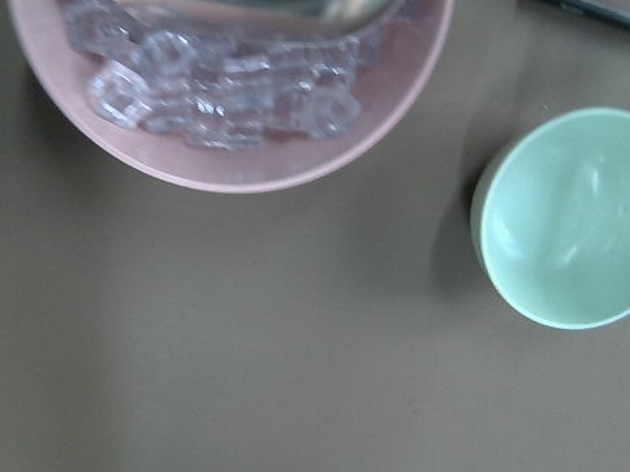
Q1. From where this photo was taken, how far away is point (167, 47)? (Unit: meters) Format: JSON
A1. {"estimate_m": 0.305}

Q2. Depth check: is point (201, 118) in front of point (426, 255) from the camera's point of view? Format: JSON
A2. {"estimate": true}

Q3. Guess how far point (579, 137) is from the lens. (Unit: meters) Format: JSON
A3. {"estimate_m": 0.399}

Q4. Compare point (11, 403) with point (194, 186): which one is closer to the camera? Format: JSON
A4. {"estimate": "point (194, 186)"}

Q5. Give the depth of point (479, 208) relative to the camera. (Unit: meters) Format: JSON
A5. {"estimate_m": 0.385}

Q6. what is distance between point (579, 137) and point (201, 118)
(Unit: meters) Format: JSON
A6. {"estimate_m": 0.247}

